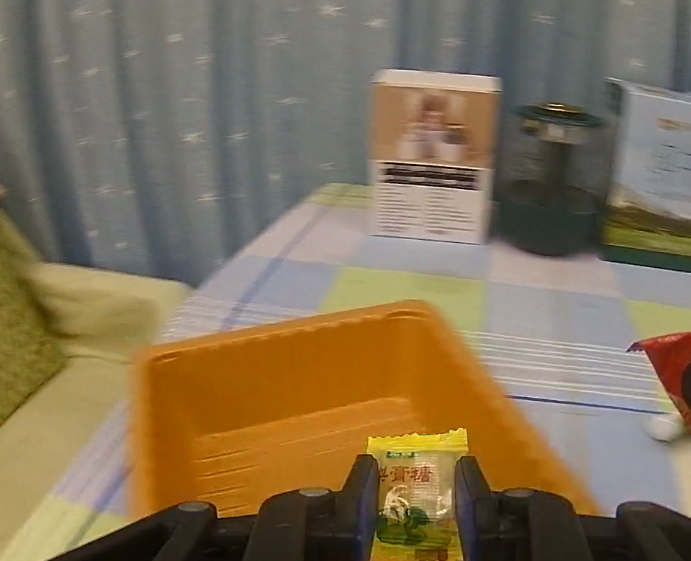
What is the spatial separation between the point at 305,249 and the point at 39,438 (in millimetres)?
603

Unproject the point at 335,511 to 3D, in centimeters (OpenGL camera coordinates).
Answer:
(-0.3, -4.4, -10.0)

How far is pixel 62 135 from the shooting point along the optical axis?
3.265ft

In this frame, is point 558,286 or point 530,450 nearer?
point 530,450

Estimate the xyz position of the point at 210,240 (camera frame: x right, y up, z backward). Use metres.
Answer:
(-0.255, 0.078, -1.020)

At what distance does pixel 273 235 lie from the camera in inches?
26.30

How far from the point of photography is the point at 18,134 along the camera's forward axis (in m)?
1.037

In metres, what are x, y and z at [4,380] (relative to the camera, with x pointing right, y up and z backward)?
(-0.636, -0.163, -0.864)

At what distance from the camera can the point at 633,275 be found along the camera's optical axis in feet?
1.844

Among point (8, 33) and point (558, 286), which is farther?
point (8, 33)

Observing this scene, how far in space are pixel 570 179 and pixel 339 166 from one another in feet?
1.364

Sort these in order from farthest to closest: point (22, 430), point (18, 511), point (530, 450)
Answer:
point (22, 430)
point (18, 511)
point (530, 450)

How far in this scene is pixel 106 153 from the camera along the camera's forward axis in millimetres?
1020

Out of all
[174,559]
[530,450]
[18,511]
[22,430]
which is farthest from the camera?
[22,430]

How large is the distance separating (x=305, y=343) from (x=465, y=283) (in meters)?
0.233

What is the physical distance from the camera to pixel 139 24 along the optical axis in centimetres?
88.9

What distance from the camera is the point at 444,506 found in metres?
0.126

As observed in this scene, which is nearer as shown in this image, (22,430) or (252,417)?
(252,417)

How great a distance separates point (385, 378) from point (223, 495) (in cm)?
14.6

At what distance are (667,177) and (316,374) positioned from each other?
1.453 ft

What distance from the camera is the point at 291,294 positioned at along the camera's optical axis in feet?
1.763

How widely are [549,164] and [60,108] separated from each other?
923 mm

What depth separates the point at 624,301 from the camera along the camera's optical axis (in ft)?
1.680
